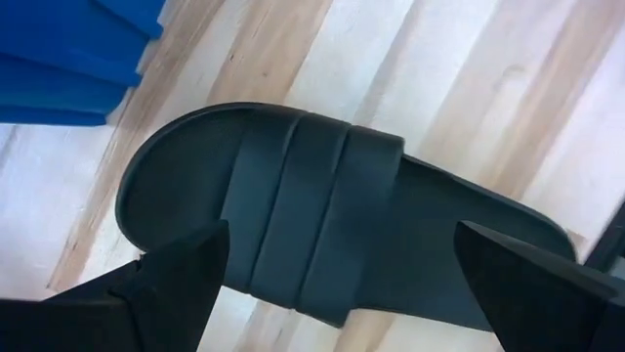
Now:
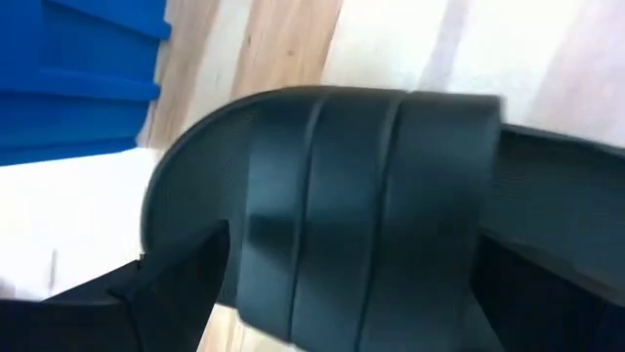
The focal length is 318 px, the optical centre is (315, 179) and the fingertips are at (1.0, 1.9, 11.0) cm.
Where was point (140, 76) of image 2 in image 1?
[125, 64]
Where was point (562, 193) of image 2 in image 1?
[429, 203]
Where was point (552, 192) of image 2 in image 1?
[424, 202]
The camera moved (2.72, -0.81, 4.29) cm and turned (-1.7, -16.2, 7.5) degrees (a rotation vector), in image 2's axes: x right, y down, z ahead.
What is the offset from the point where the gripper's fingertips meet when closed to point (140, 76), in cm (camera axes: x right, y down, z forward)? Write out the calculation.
Same point in image 1: (125, 64)
Lens distortion: small
Without the rotation = (125, 64) rotated by (1.7, 16.2, -7.5) degrees = (219, 85)
Disparity in x = 219 - 140 = 79 px
Pixels from centre = 219 - 315 = -96 px
Depth = (focal length · move right - pixels from centre · move ahead) / disparity = (318 · 2.72 - (-96) · 4.29) / 79 = (864.96 - (-411.84)) / 79 = 1276.8 / 79 = 16.2 cm
Right of the camera = (x - centre x) · depth / focal length = (140 - 315) · 16.2 / 318 = -8.9 cm
Down from the camera = (y - centre y) · depth / focal length = (76 - 179) · 16.2 / 318 = -5.2 cm
From the fingertips = (right, down, depth) - fingertips = (-8.9, -5.2, 16.2) - (1.0, 1.9, 11.0) = (-9.9, -7.1, 5.2) cm
Would the fingertips close on that exact spot? no
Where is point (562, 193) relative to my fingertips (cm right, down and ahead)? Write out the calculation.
Same point in image 1: (429, 203)
Lens distortion: small
Without the rotation = (429, 203) rotated by (1.7, 16.2, -7.5) degrees = (547, 173)
Disparity in y = 173 - 193 = -20 px
Pixels from centre = 173 - 179 = -6 px
Depth = (focal length · move down - pixels from centre · move ahead) / disparity = (318 · (-0.81) - (-6) · 4.29) / (-20) = (-257.58 - (-25.74)) / (-20) = -231.84 / (-20) = 11.6 cm
Right of the camera ≈ 9.2 cm
Down from the camera ≈ 0.5 cm
From the fingertips = (right, down, depth) - fingertips = (9.2, 0.5, 11.6) - (1.0, 1.9, 11.0) = (8.2, -1.4, 0.6) cm
Would the fingertips close on that exact spot? no
